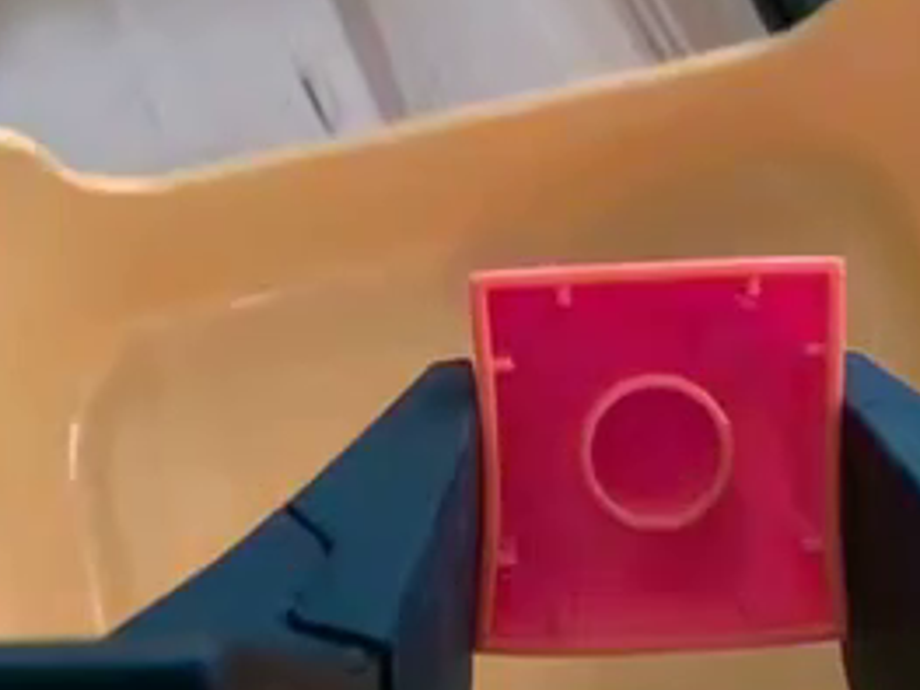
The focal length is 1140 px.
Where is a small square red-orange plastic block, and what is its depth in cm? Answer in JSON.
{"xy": [662, 366], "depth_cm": 9.1}
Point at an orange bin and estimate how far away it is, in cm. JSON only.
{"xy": [110, 348], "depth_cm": 22.1}
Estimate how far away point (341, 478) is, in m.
0.081
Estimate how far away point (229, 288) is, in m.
0.229
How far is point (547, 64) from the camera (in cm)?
26.6
